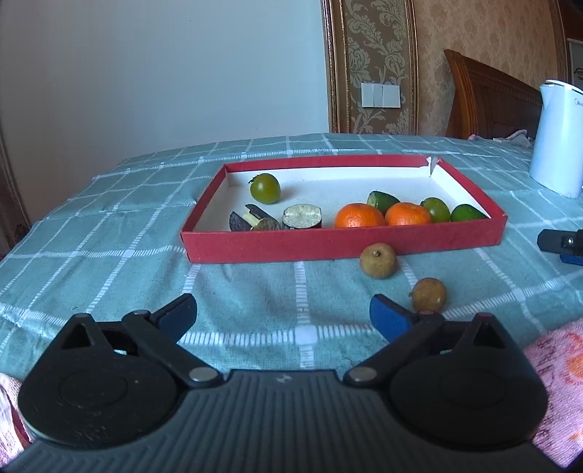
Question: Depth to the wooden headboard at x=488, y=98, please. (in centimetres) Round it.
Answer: 93 centimetres

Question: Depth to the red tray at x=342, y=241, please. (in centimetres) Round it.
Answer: 21 centimetres

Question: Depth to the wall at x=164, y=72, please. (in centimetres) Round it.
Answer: 71 centimetres

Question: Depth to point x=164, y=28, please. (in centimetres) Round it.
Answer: 63 centimetres

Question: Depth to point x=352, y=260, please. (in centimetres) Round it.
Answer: 22 centimetres

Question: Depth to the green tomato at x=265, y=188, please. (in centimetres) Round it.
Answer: 31 centimetres

